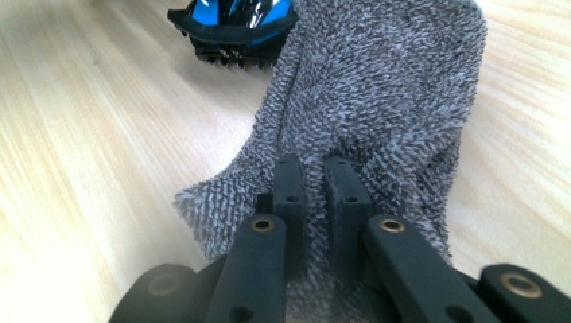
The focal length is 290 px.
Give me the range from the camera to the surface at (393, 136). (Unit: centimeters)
Approximately 8.6 cm

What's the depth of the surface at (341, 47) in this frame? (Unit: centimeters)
Approximately 10.0 cm

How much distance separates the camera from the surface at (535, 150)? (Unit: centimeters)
Approximately 12.9 cm

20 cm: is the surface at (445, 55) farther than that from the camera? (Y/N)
N

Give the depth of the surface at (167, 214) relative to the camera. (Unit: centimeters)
Approximately 13.1 cm

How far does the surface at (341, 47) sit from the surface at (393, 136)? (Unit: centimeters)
Approximately 3.7 cm

